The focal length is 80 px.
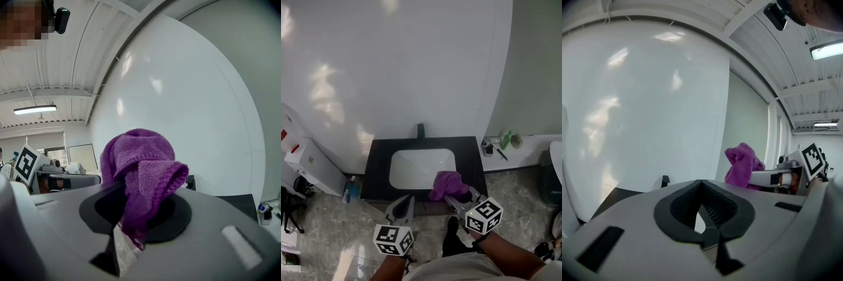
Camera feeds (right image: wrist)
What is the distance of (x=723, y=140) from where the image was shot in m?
1.118

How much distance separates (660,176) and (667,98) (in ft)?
2.104

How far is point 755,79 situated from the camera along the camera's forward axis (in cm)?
141.6

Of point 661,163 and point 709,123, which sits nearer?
point 661,163

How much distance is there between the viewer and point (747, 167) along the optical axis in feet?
0.435

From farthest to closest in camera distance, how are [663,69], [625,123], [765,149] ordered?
[765,149] > [663,69] > [625,123]

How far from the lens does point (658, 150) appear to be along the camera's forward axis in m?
0.591

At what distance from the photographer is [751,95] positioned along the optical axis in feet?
4.981

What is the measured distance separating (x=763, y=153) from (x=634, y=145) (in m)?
2.386

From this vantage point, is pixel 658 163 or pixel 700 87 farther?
pixel 700 87

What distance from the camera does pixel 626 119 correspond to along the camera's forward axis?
0.474m

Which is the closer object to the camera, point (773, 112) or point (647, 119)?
point (647, 119)

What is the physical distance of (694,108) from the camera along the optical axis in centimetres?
72.1

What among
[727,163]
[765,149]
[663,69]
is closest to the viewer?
[663,69]

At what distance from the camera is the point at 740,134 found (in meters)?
1.293

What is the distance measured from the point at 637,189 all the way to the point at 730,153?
29.86 inches

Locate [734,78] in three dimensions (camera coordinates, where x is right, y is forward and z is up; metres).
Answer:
(0.607, 1.284, 1.168)

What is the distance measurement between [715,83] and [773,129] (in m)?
2.038

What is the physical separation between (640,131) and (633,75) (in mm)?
504

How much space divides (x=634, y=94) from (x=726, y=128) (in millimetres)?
1114

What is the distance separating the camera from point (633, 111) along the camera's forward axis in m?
0.495

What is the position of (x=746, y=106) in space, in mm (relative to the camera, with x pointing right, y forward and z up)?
(843, 1411, 642)

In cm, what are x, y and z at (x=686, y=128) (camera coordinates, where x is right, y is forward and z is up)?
(-13.7, 68.9, 10.0)
